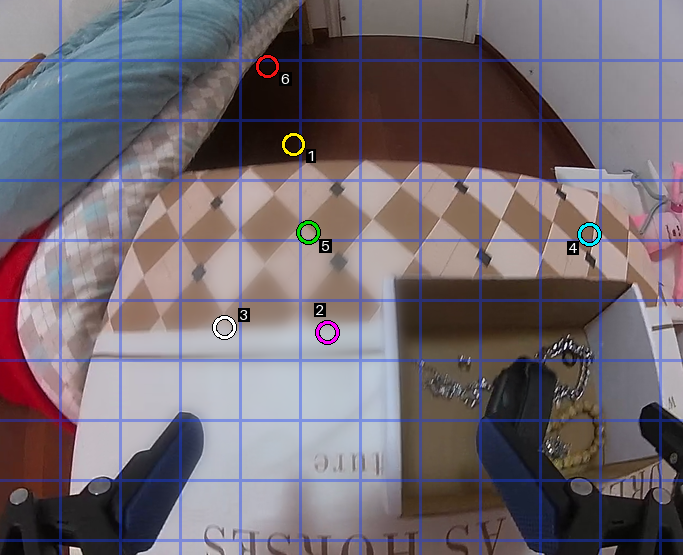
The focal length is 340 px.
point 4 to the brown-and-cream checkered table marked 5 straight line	0.283m
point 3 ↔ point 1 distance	0.994m
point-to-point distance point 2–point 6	1.818m
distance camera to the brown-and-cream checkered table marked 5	0.287m
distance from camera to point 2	0.237m
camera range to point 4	0.275m
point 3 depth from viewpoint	0.244m
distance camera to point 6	1.537m
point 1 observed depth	1.097m
